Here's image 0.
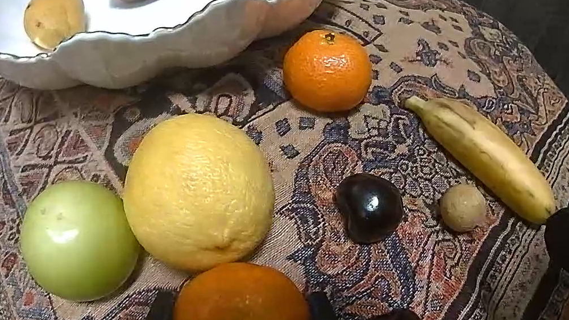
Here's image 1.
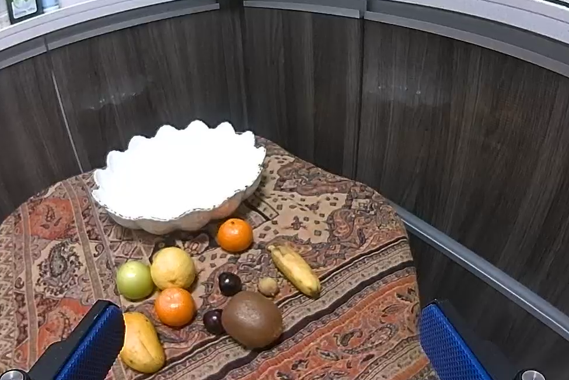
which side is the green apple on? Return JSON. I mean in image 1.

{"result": "left"}

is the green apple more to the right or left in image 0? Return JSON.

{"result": "left"}

